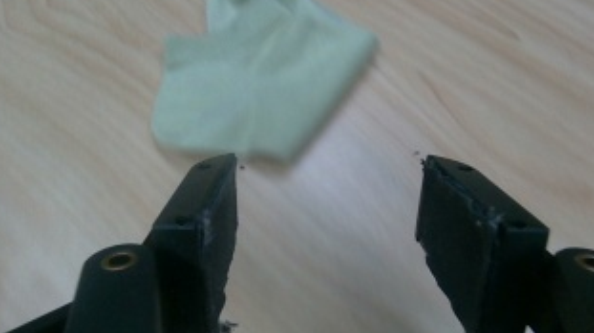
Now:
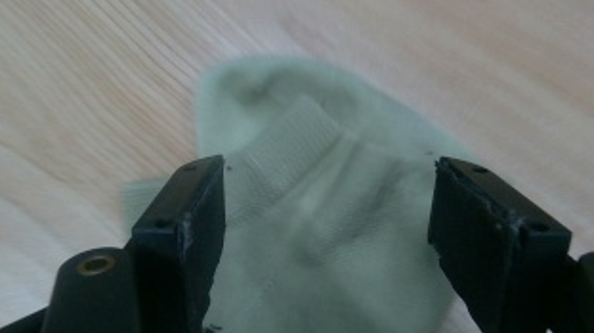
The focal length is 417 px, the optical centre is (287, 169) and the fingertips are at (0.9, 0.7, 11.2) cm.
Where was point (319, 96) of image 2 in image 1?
out of view
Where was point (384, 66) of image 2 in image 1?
out of view
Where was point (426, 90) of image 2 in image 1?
[343, 5]
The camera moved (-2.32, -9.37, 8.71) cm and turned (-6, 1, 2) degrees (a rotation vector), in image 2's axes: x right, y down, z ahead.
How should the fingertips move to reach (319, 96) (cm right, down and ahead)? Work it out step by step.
Match in image 1: out of view, so can't triangulate
Estimated depth: about 12.9 cm
Right of the camera = (x - centre x) * depth / focal length = (319 - 287) * 12.9 / 417 = 1.0 cm
Down from the camera = (y - centre y) * depth / focal length = (96 - 169) * 12.9 / 417 = -2.3 cm
From the fingertips = (right, down, depth) - fingertips = (1.0, -2.3, 12.9) - (0.9, 0.7, 11.2) = (0.1, -3.0, 1.7) cm
Is that point where the fingertips would close? no
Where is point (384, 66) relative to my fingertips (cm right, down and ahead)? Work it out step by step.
Match in image 1: out of view, so can't triangulate
Estimated depth: about 14.5 cm
Right of the camera = (x - centre x) * depth / focal length = (384 - 287) * 14.5 / 417 = 3.4 cm
Down from the camera = (y - centre y) * depth / focal length = (66 - 169) * 14.5 / 417 = -3.6 cm
From the fingertips = (right, down, depth) - fingertips = (3.4, -3.6, 14.5) - (0.9, 0.7, 11.2) = (2.5, -4.3, 3.3) cm
Is that point where the fingertips would close? no
